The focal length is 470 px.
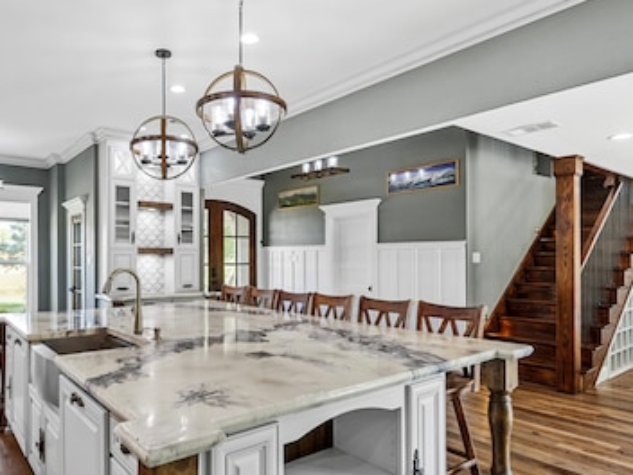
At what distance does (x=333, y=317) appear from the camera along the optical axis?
3.50 metres

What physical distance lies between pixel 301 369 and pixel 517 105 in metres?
2.43

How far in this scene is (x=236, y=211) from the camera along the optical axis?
7.93 meters

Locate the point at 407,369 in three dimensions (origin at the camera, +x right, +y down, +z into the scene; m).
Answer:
(0.33, 0.51, 1.88)

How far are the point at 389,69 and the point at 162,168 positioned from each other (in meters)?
1.94

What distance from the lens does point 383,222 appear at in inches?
253

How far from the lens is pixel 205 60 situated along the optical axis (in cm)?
363

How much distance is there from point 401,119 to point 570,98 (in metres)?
1.12

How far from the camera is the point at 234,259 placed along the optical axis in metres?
7.97

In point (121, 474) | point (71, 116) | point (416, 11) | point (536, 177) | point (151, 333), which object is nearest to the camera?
point (121, 474)

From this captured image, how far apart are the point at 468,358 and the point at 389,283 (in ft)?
13.6

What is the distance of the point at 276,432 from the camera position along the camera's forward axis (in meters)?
1.46

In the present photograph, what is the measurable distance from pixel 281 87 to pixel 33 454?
11.3 ft

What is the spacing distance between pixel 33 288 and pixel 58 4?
5.37 metres

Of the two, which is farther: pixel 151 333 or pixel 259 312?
pixel 259 312

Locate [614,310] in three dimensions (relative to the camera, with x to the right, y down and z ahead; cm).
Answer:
(319, 81, 576)

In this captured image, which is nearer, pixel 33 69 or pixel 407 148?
pixel 33 69

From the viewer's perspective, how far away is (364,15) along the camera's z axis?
10.2ft

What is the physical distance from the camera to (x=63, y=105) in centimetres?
449

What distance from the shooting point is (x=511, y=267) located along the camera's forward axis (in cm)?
631

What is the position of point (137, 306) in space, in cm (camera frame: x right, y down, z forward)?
(-98, 38, 243)

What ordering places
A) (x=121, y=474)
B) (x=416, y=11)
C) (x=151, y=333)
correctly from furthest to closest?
1. (x=416, y=11)
2. (x=151, y=333)
3. (x=121, y=474)

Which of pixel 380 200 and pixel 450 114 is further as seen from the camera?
pixel 380 200
